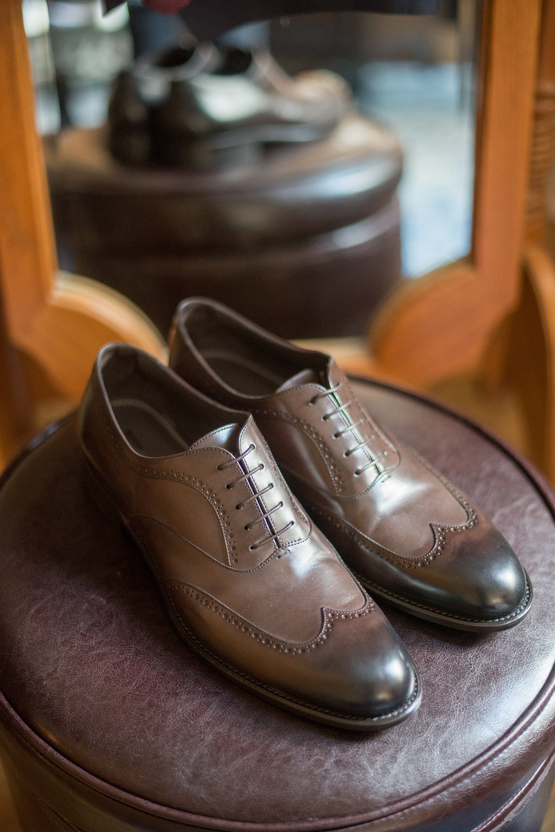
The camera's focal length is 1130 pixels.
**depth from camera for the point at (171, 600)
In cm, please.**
65.9cm

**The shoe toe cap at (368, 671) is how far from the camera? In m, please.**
0.597m

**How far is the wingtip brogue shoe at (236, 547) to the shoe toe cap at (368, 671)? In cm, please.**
10.6cm

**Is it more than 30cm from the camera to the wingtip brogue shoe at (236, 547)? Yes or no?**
Yes

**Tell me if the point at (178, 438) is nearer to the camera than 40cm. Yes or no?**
No

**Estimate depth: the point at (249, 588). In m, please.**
0.638m

